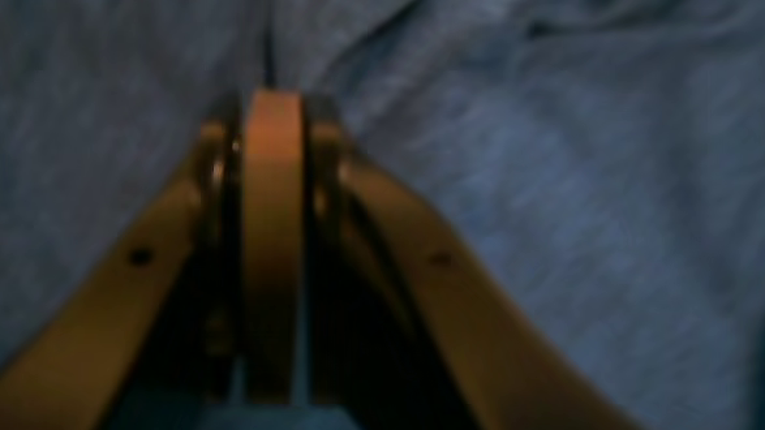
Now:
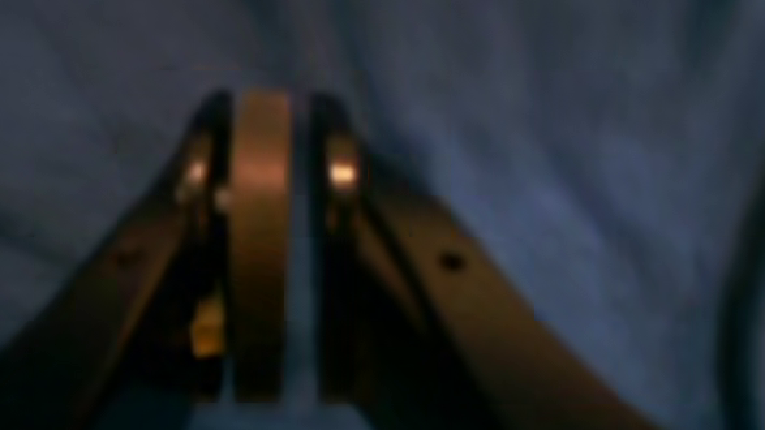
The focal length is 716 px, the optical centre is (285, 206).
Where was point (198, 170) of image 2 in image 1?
on the gripper
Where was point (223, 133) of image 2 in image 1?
on the gripper
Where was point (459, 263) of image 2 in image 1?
on the gripper
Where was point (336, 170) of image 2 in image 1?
on the gripper
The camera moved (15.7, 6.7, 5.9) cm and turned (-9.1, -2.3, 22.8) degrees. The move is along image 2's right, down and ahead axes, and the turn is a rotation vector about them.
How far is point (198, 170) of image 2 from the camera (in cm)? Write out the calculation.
Match in image 1: it moves with the camera, so can't triangulate
Depth by eye ≈ 9.4 cm
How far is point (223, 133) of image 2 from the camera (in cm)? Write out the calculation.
Match in image 1: it moves with the camera, so can't triangulate
Depth by eye ≈ 10.2 cm
